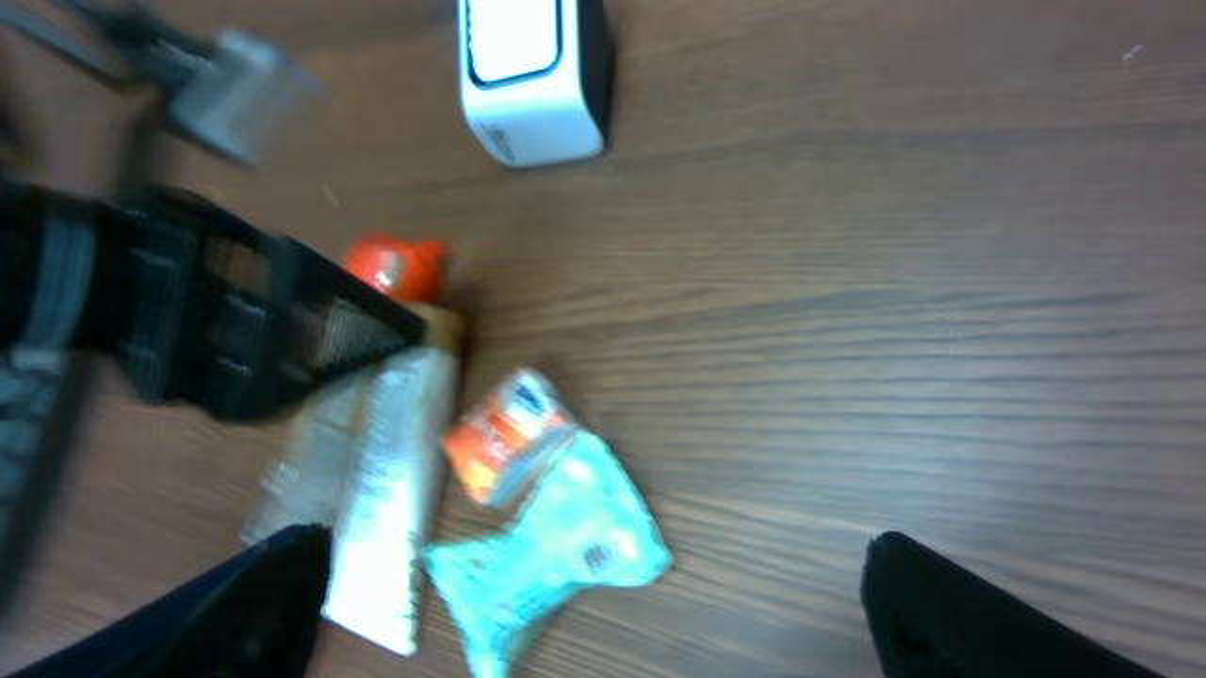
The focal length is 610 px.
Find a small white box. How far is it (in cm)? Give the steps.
Position in the image: (537, 53)
Edges: (462, 83), (611, 83)
Span in the image = 611 - 462 = 149 px
True span ~ 10.1 cm
Depth = focal length * true span / span in the image = 610 * 10.1 / 149 = 41.3 cm
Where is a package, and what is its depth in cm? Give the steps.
Position in the image: (579, 543)
Edges: (450, 610), (636, 492)
Span in the image = sqrt((636 - 450)**2 + (610 - 492)**2) = 220 px
True span ~ 11.9 cm
Depth = focal length * true span / span in the image = 610 * 11.9 / 220 = 33.0 cm
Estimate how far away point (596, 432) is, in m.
0.369
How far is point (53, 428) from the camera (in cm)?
58.7
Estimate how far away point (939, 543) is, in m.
0.281
